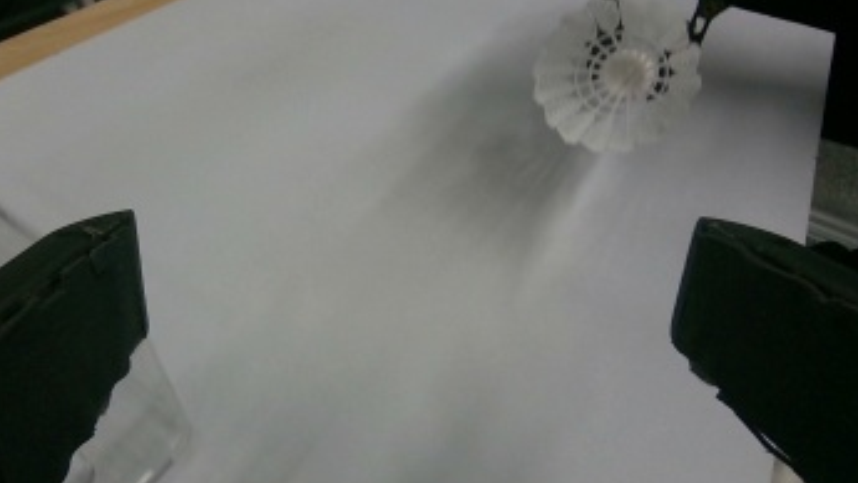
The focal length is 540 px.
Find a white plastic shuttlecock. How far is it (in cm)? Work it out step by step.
Position in the image: (615, 70)
Endpoints: (618, 1), (618, 150)
Span in pixels = 150 − 1 = 149 px
Real span ≈ 6.6 cm
Distance from the camera = focal length × real span ÷ span in pixels = 540 × 6.6 ÷ 149 = 23.9 cm
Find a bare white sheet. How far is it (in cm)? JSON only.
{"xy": [414, 265], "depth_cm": 27.8}
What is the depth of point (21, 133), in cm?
34.7
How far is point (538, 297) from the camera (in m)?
0.266
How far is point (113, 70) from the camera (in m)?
0.403
